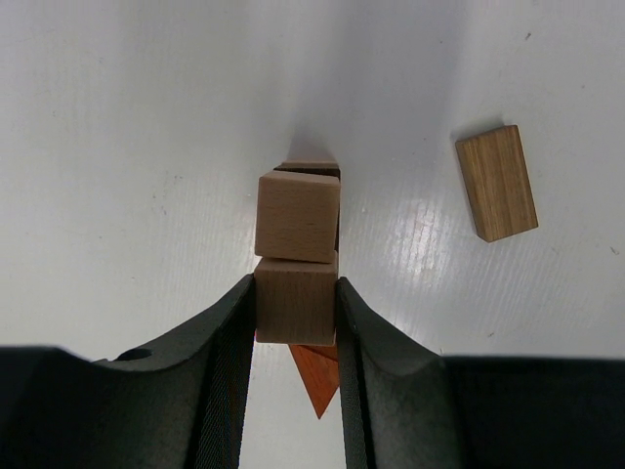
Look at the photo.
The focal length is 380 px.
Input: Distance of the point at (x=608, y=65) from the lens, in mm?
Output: 204 millimeters
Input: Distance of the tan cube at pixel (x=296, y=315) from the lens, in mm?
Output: 139 millimeters
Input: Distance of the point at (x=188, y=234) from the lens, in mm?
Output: 237 millimeters
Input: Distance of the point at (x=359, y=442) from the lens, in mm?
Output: 67 millimeters
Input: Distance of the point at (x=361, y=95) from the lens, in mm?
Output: 213 millimeters
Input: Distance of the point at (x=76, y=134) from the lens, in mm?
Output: 224 millimeters
